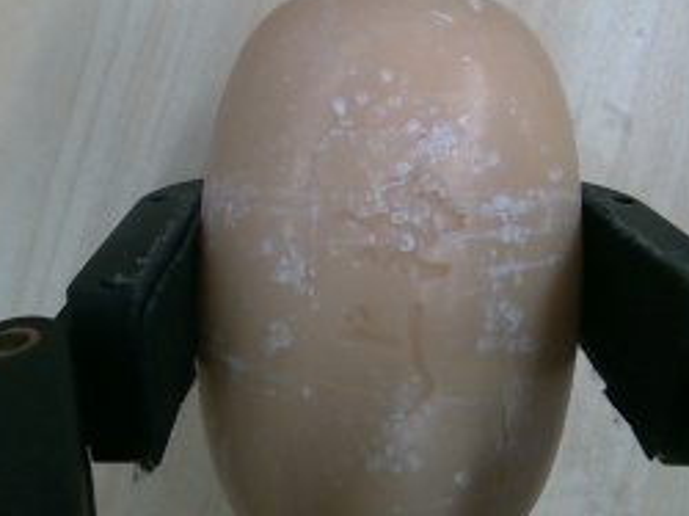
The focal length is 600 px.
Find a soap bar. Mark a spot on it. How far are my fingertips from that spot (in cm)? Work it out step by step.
Where the fingertips would meet: at (382, 225), depth ≈ 11.4 cm
Soap bar: at (389, 205), depth ≈ 7.4 cm
Ahead = object depth − fingertip depth = 7.4 − 11.4 = -4.0 cm
Right of the fingertips ≈ -0.2 cm
Down from the fingertips ≈ -0.5 cm
Distance = √(ahead² + right² + down²) = √((-4.0)² + (-0.2)² + (-0.5)²) = 4.0 cm
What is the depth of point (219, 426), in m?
0.083
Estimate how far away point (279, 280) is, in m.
0.075
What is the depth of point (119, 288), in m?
0.067
